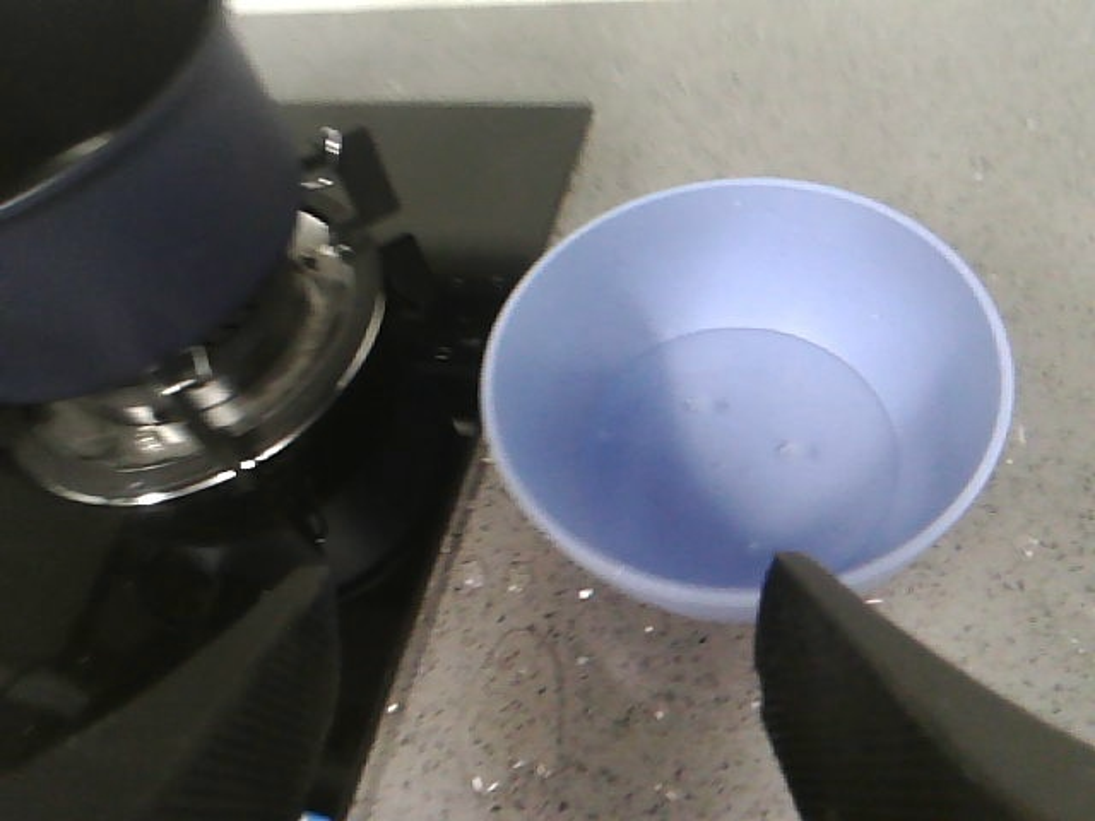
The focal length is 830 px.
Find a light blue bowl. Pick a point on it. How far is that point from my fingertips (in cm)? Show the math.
Where the fingertips would meet: at (559, 620), depth ≈ 11.7 cm
Light blue bowl: at (746, 368), depth ≈ 31.2 cm
Forward = object depth − fingertip depth = 31.2 − 11.7 = 19.5 cm
Right of the fingertips ≈ 7.1 cm
Down from the fingertips ≈ -4.1 cm
Distance = √(forward² + right² + down²) = √(19.5² + 7.1² + (-4.1)²) = 21.2 cm
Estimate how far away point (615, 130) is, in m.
0.42
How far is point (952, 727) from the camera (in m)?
0.07
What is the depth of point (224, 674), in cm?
8.4
